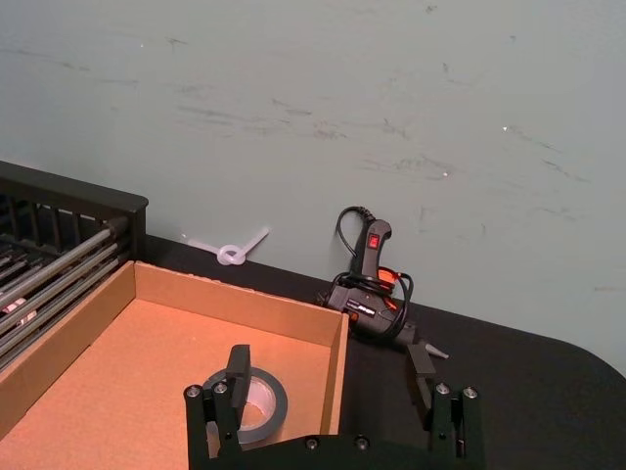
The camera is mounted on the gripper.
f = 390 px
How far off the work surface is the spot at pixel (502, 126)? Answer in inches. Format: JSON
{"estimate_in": 7.9}
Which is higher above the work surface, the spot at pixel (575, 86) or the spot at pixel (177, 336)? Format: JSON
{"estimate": "spot at pixel (575, 86)"}
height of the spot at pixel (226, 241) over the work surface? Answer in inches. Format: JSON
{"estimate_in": 0.7}
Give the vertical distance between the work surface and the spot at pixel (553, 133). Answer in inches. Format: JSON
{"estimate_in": 8.0}
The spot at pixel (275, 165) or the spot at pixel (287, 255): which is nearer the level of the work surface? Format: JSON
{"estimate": "spot at pixel (287, 255)"}
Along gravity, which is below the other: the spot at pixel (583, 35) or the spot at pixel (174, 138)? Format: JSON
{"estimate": "spot at pixel (174, 138)"}
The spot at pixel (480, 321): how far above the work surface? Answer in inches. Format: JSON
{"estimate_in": 0.0}
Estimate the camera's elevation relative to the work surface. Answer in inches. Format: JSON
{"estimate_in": 9.6}
